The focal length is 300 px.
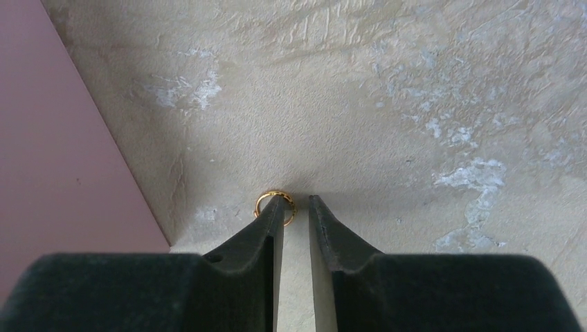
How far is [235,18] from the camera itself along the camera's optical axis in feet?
0.411

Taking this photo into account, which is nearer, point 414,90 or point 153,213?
point 414,90

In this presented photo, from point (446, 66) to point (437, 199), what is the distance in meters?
0.064

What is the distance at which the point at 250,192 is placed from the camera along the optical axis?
0.151m

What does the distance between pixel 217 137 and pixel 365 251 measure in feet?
0.301

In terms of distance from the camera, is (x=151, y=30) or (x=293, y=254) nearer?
(x=151, y=30)

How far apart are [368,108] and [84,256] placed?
12.3 centimetres

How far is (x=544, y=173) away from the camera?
0.146 metres

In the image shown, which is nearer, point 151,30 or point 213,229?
point 151,30

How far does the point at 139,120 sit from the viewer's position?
0.460 feet

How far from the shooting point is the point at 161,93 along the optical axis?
0.136 m

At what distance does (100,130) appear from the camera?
139mm

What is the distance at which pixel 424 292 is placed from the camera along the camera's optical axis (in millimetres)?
31

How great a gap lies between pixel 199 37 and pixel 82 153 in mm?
76

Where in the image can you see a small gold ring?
(266, 200)

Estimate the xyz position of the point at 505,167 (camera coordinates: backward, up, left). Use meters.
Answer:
(-0.145, 0.002, -0.101)

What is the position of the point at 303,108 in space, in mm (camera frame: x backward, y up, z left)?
(-137, 29, -2)

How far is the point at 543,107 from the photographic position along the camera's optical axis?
136 millimetres
